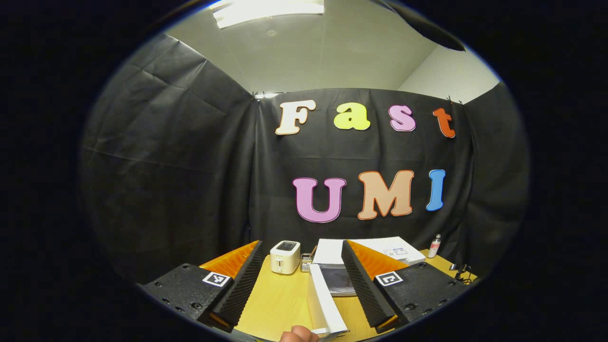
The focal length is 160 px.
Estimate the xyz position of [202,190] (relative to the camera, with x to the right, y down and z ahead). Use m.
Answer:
(-0.460, 0.087, 0.571)

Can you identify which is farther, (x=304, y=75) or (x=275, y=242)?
(x=304, y=75)

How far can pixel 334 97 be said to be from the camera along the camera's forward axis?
0.978m

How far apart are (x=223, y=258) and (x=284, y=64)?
245.2cm

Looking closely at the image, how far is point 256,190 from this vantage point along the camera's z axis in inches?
36.02

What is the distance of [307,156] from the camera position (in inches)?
36.04

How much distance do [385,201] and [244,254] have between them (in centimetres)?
80.8

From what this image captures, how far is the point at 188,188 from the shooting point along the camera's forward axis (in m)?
0.499

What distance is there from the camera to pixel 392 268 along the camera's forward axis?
0.260ft

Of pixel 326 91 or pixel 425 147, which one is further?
pixel 326 91

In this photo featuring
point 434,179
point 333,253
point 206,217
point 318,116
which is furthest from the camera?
point 318,116

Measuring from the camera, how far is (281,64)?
1.652 metres

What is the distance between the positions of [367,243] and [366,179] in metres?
0.387

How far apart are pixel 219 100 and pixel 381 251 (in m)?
1.148

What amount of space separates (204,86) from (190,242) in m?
0.855

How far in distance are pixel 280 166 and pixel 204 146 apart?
485 mm

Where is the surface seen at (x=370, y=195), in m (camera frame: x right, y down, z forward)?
(0.361, 0.134, 0.763)

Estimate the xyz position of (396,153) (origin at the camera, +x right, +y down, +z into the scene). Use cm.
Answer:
(54.3, -13.3, 76.7)

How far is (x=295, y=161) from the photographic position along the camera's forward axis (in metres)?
0.926

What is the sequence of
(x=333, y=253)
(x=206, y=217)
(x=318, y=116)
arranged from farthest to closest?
(x=318, y=116), (x=206, y=217), (x=333, y=253)

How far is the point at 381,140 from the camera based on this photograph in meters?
0.811

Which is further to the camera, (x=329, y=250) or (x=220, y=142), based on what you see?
(x=220, y=142)

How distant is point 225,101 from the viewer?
73.7cm
